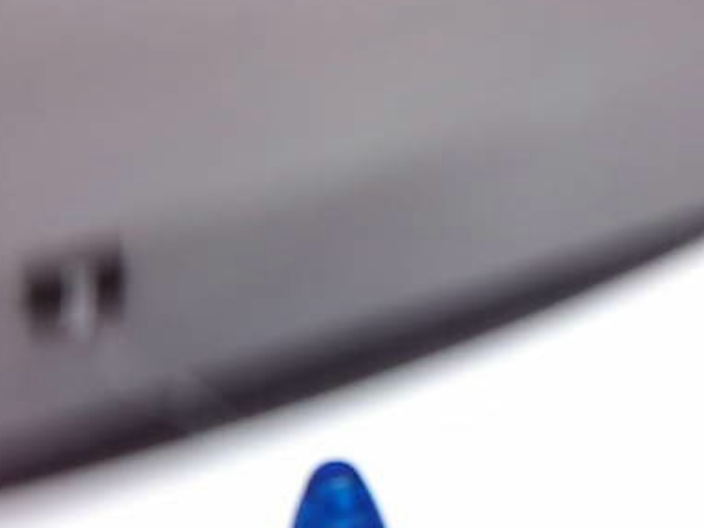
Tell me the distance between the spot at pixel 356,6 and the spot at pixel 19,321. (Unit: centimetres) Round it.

39 centimetres.

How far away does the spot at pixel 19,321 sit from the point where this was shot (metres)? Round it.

0.75 metres.

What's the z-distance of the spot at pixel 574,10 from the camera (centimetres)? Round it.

72 centimetres.

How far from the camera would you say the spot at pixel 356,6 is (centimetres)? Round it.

64 centimetres.

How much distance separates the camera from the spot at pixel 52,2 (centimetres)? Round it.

55 centimetres.

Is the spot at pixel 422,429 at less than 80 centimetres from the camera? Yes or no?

Yes.

